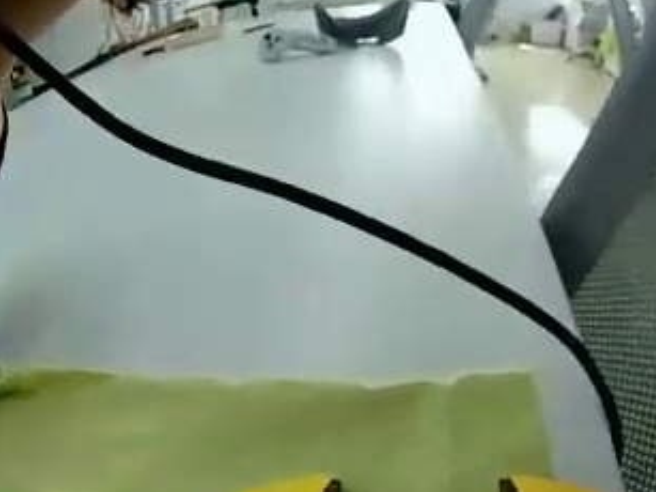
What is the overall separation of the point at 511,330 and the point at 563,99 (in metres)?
3.24

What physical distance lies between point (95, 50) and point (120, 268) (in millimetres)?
1433

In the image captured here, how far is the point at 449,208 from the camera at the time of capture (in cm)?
24.6

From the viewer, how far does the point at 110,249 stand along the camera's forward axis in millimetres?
260

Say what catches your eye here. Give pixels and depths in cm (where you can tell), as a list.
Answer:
- bare template sheet (214, 454): 13.7 cm
- black cable (304, 197)
- white table (257, 283): 21.1 cm

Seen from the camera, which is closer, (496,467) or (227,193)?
(496,467)

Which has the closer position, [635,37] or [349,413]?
[349,413]

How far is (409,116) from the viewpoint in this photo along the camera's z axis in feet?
1.28

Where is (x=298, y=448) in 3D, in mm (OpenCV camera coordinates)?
(-12, 64, 136)

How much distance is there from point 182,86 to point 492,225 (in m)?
0.57

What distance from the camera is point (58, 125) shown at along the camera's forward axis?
0.63m

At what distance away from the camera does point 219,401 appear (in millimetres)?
156

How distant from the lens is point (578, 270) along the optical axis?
222 mm

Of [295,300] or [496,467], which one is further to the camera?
[295,300]

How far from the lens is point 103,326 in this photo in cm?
20.0

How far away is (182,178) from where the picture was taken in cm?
33.2

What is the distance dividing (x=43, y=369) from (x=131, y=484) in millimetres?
87

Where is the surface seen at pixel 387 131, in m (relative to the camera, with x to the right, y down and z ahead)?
(0.046, -0.094, 0.361)
